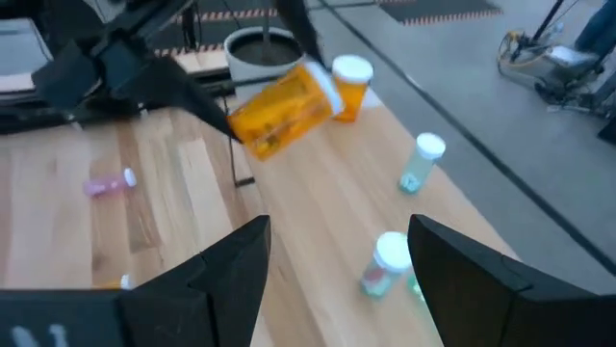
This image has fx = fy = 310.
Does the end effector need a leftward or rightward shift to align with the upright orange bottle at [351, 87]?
right
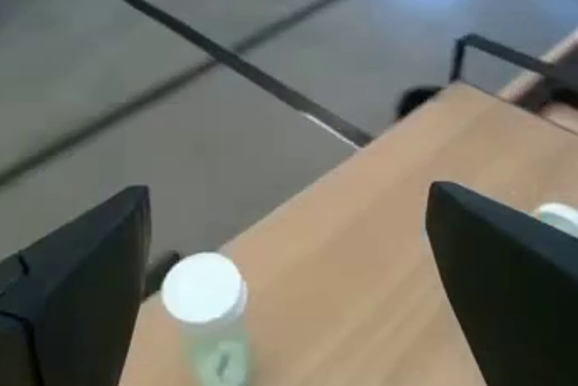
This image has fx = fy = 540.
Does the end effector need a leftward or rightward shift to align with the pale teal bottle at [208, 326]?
left
